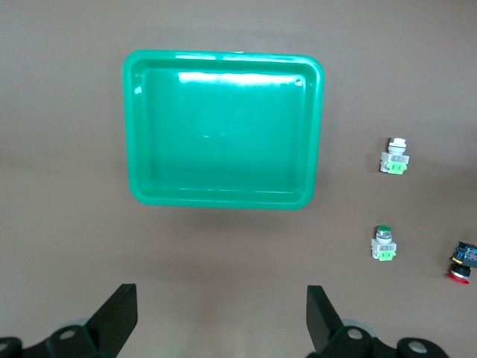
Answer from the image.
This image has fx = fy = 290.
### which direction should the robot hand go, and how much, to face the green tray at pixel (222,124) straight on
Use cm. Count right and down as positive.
-2.3, -13.3

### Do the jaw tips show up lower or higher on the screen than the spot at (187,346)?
higher

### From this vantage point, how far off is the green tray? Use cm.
52.0

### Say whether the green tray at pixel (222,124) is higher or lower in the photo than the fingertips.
higher

